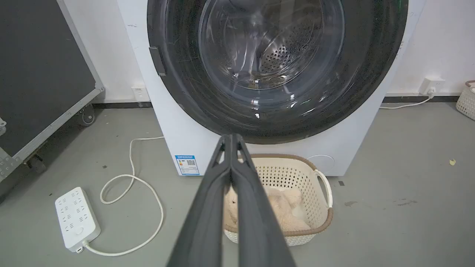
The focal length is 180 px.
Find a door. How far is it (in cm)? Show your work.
Pixel: (371, 74)
Edges: (156, 72), (387, 72)
Span in pixels = 387 - 156 = 231 px
Actual span ≈ 48.5 cm
Distance = focal length × actual span / span in pixels = 180 × 48.5 / 231 = 37.8 cm
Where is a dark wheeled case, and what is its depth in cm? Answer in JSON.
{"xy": [40, 74], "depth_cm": 74.0}
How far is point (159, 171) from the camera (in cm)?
76.0
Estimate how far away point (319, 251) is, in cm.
49.9
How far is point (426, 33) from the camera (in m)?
0.808
